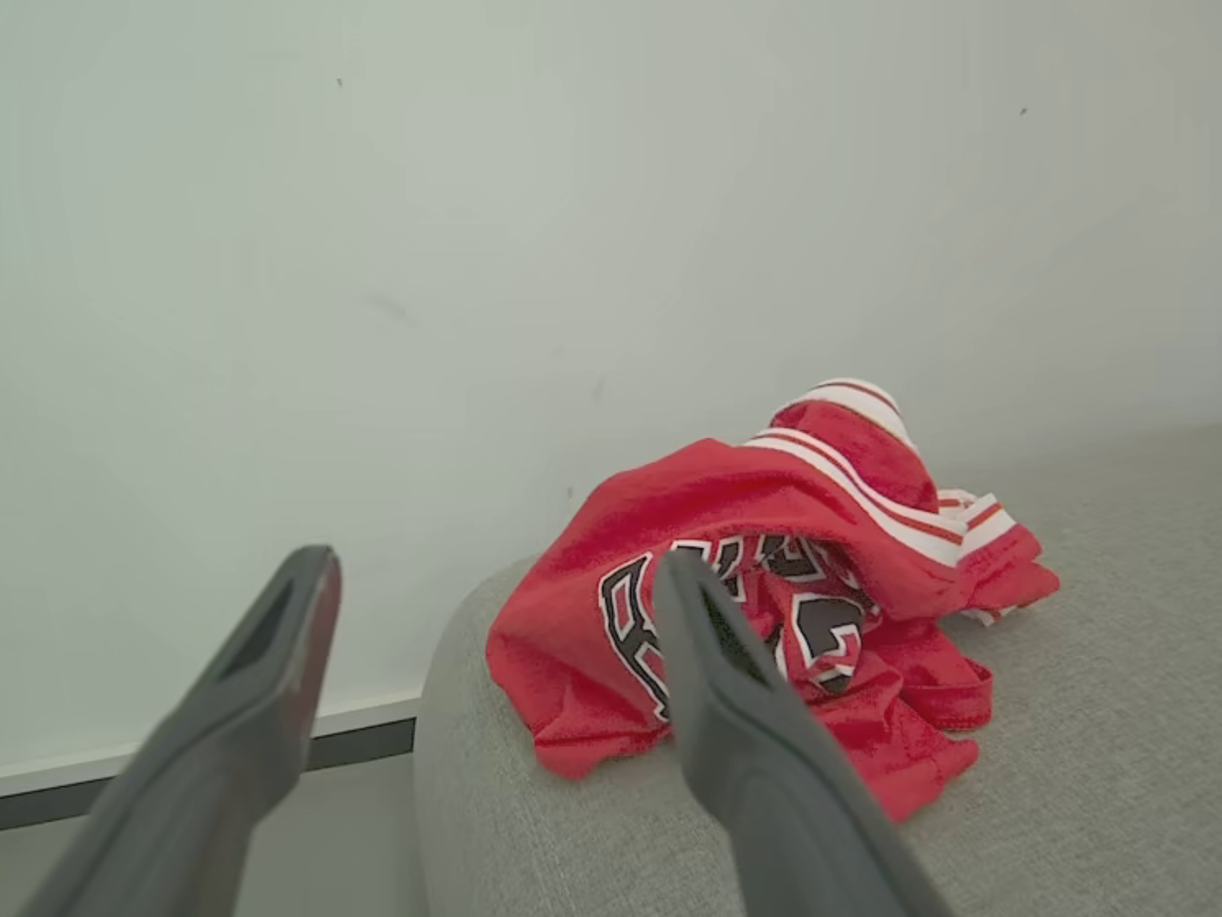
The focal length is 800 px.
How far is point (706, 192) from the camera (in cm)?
62.2
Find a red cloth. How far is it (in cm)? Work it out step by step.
Location: (848, 552)
Opposite edges: (612, 479), (938, 794)
Size in the image = sqrt((938 - 612)**2 + (794 - 479)**2) = 453 px
Real size ~ 14.8 cm
Depth = focal length * real size / size in the image = 800 * 14.8 / 453 = 26.1 cm
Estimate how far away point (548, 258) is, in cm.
62.0
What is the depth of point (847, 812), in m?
0.070
